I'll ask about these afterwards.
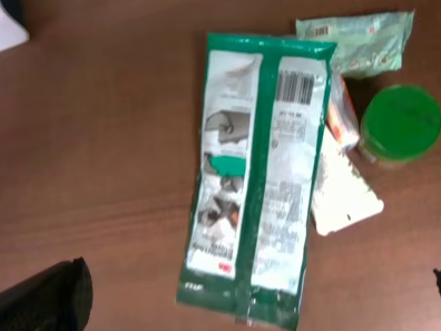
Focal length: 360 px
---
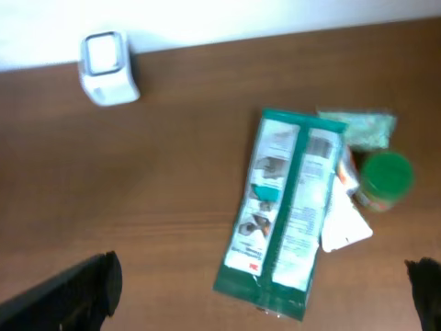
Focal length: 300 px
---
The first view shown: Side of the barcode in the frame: right.
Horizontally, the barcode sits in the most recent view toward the right.
